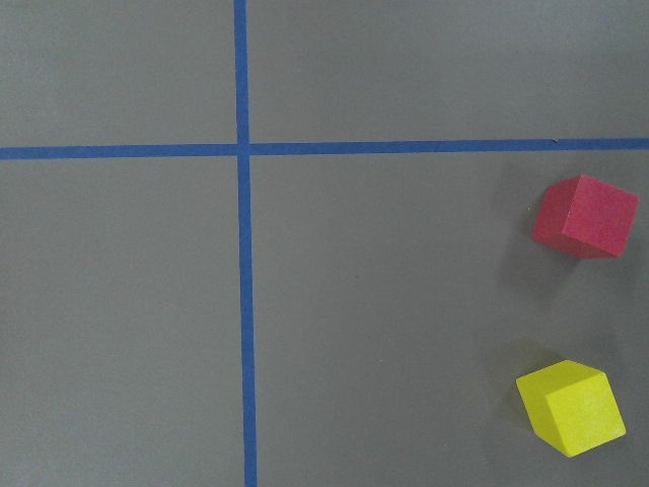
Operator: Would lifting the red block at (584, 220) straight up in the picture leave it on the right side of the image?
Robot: yes
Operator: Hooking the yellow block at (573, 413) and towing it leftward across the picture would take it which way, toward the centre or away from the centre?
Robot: toward the centre
